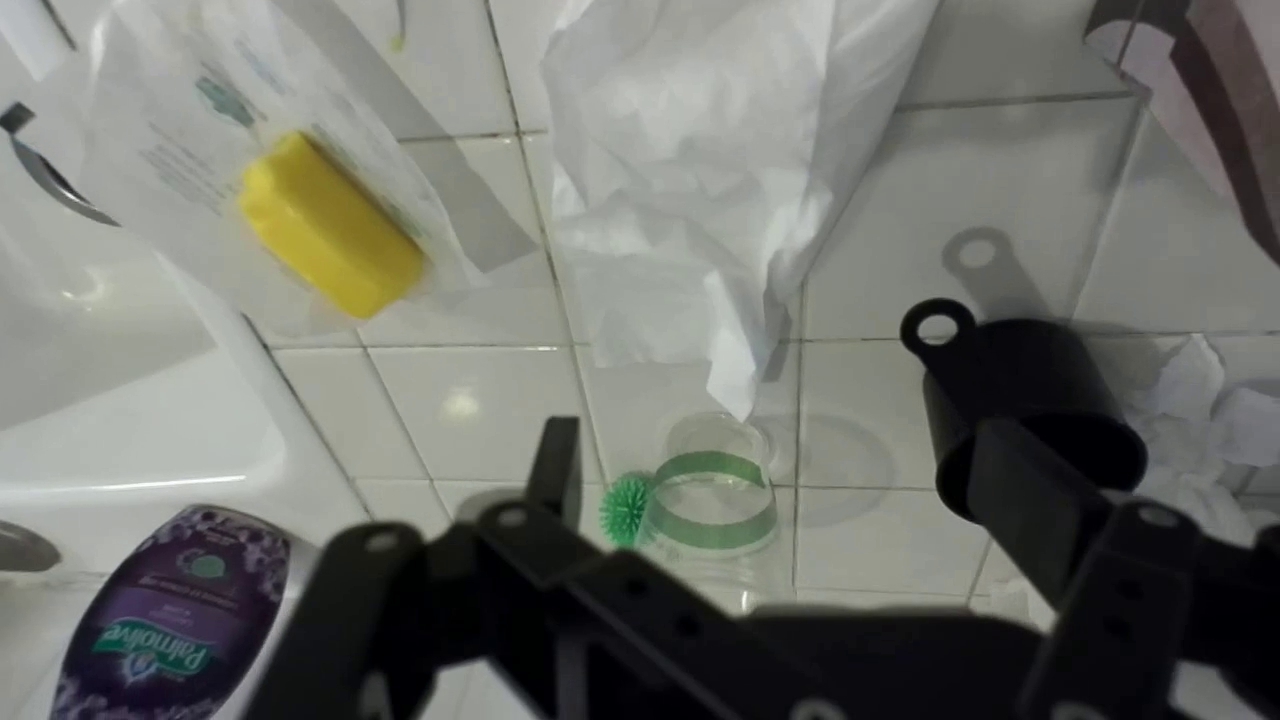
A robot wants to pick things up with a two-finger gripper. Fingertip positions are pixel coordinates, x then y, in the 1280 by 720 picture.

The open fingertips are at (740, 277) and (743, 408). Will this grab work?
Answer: Yes

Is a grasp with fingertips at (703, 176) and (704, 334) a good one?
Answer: No

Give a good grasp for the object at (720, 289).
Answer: [[665, 353], [809, 343]]

